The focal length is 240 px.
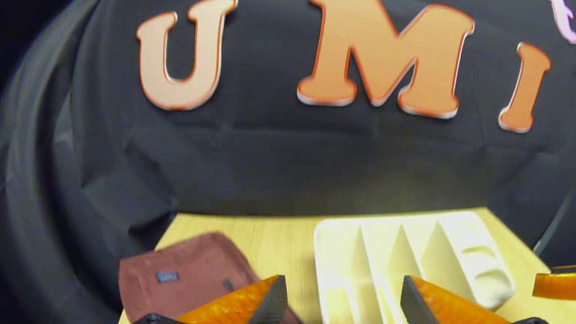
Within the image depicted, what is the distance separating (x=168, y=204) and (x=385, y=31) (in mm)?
783

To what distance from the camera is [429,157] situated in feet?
1.739

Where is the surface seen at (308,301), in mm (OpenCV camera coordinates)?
(28, 320, 411)

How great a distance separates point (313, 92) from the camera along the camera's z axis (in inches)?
18.61

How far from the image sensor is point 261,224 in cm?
67.0

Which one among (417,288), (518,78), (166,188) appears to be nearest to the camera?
(417,288)

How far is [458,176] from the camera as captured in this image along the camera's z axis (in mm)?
542

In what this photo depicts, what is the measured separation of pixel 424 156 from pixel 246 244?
20.87 inches

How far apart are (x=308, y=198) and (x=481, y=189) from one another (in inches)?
21.08

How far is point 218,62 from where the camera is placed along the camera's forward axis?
462 mm

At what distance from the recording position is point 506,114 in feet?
1.326

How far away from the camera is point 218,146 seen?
22.69 inches

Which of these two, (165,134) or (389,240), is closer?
(389,240)

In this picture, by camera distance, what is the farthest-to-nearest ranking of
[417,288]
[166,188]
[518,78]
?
[166,188], [518,78], [417,288]

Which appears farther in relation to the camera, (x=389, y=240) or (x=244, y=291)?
(x=389, y=240)

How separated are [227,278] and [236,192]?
0.962 ft

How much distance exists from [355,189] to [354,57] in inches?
14.98

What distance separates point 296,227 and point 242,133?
32.6 centimetres

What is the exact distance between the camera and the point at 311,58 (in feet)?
1.434

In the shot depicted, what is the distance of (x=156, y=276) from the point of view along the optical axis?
0.390 m

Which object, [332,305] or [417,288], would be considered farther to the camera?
[332,305]

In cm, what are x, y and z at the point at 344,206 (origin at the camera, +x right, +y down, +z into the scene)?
(15.7, 14.1, 64.3)

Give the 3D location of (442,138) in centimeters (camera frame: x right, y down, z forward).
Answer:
(37.0, -7.7, 49.4)
